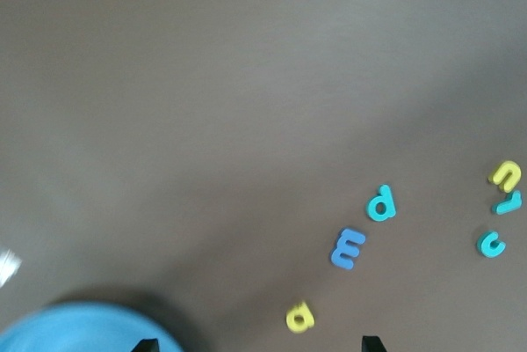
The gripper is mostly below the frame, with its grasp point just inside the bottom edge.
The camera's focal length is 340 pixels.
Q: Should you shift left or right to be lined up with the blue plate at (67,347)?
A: left
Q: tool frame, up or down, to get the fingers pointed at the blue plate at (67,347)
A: down
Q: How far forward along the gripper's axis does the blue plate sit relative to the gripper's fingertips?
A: 152mm
